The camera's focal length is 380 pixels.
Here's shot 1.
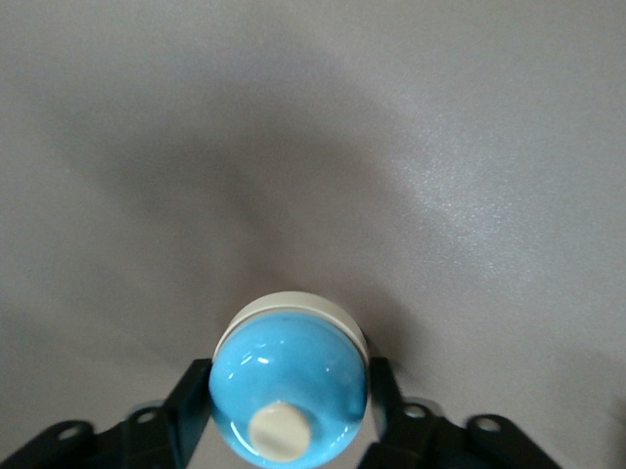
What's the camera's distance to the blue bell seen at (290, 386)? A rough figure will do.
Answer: about 5 inches
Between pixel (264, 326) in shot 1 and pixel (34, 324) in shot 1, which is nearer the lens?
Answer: pixel (264, 326) in shot 1
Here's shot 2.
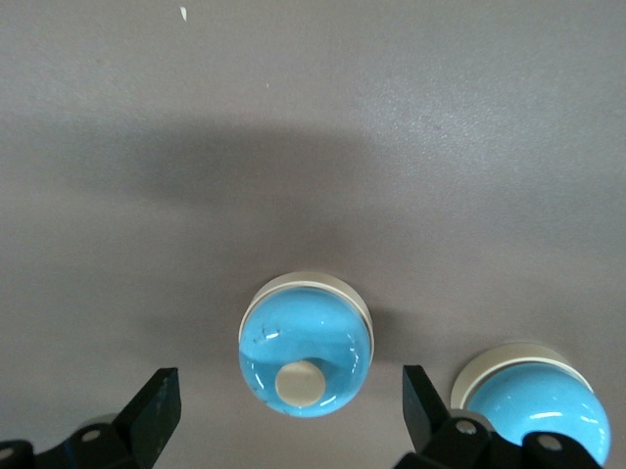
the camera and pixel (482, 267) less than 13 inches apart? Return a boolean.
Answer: true
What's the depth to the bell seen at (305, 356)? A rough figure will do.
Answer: about 6 inches
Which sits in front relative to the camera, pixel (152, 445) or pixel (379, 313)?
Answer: pixel (152, 445)
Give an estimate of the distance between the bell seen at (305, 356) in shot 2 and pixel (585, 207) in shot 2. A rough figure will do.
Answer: about 5 inches
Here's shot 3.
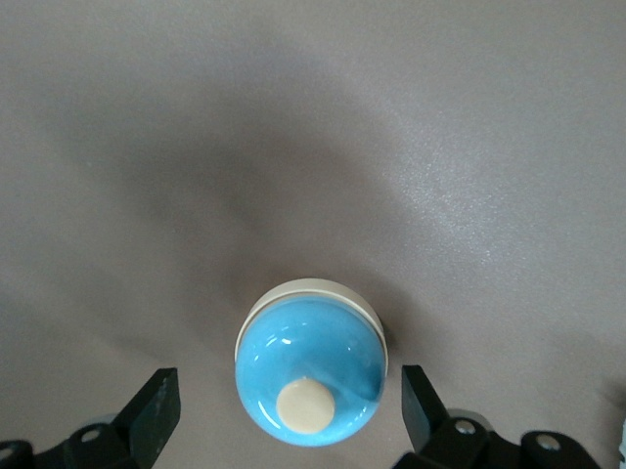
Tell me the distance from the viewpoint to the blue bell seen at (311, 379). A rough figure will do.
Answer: about 5 inches
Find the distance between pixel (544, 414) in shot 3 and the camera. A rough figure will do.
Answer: about 6 inches
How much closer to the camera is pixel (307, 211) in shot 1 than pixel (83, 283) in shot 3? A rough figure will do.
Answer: 1 inch
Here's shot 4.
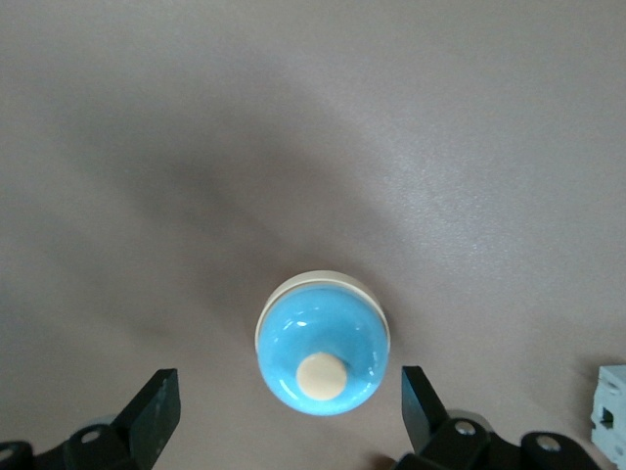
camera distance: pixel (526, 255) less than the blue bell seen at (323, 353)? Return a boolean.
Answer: false
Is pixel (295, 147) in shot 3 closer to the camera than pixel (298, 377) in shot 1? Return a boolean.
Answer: false
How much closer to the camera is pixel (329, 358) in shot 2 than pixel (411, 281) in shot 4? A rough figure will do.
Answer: 1 inch
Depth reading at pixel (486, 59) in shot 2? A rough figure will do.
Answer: about 6 inches
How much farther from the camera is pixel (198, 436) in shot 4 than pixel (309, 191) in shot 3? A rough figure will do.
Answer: 2 inches
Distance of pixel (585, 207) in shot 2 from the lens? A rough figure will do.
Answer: about 6 inches
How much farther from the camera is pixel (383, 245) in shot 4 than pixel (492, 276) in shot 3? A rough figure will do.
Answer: 1 inch
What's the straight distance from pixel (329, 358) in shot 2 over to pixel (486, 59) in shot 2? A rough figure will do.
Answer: about 5 inches
